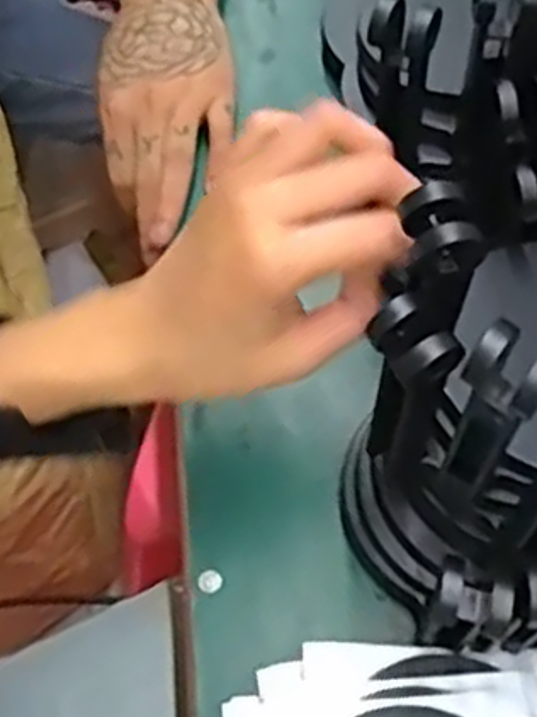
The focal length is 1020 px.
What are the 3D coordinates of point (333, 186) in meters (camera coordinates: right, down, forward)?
(0.022, -0.059, 0.347)

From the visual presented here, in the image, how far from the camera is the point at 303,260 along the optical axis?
339 mm

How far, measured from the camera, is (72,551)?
3.273ft

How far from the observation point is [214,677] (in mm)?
448

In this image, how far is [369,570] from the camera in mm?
457

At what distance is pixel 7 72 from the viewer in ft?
2.63

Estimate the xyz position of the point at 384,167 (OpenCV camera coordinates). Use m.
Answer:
(0.040, -0.065, 0.345)

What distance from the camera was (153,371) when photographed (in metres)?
0.37

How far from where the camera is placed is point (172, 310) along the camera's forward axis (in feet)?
1.19

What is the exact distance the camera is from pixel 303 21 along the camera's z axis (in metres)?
0.61

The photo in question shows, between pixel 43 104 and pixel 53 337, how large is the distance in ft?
1.66

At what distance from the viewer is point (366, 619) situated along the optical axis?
459 millimetres

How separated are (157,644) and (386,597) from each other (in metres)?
0.16

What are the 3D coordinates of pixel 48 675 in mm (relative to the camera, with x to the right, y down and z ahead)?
(-122, 173, 585)
